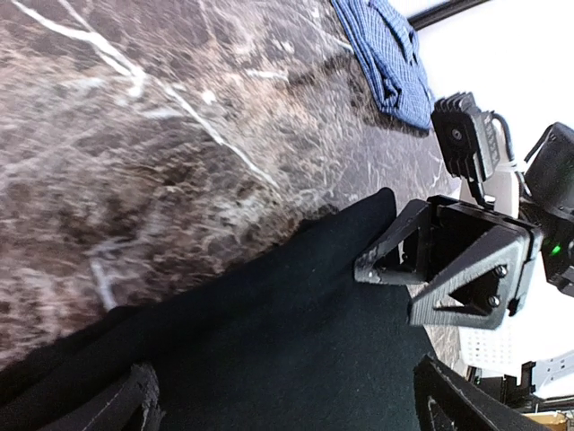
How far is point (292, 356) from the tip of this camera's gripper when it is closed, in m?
0.052

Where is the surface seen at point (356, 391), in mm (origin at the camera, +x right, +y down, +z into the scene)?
(47, 106, 163)

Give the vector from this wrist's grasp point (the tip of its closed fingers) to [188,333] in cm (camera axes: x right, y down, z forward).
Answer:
(-3.8, -0.9, 1.8)

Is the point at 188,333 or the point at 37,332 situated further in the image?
the point at 188,333

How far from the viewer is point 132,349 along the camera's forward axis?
0.093m

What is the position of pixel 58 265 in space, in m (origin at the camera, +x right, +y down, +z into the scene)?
(-0.075, 0.017, 0.085)

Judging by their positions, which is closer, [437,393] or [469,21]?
[437,393]

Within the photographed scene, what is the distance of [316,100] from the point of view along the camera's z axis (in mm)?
229

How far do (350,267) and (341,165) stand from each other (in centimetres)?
8.2

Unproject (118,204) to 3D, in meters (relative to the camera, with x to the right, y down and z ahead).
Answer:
(-0.061, -0.005, 0.107)

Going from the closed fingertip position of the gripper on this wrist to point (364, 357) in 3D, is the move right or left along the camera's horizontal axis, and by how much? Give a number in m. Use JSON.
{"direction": "right", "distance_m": 0.052}

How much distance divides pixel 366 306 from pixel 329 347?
0.159 feet

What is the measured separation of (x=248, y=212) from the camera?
6.07 inches

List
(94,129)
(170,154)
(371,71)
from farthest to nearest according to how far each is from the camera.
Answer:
(371,71) → (170,154) → (94,129)

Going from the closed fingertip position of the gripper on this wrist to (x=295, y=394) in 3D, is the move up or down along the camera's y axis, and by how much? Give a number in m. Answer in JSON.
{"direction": "down", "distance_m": 0.033}

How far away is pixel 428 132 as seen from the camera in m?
0.502

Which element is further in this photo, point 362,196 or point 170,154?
point 362,196

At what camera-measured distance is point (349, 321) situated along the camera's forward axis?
18.1 centimetres

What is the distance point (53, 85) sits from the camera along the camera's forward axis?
0.091 m

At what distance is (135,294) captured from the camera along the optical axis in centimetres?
10.4

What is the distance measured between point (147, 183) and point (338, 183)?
0.473ft

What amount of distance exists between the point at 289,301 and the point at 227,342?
0.141 ft

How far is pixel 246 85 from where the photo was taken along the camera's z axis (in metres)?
0.174

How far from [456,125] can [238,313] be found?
0.543ft

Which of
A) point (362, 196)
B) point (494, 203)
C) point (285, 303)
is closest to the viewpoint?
point (285, 303)

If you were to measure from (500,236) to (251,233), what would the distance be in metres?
0.140

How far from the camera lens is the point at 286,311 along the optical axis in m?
0.150
